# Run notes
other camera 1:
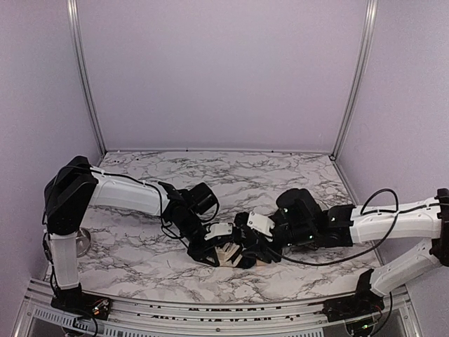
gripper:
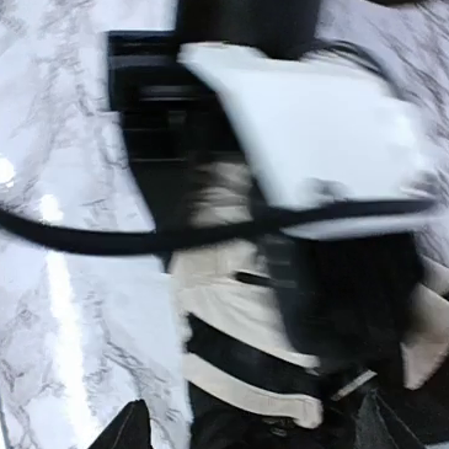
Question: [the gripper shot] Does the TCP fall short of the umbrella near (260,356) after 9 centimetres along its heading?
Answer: No.

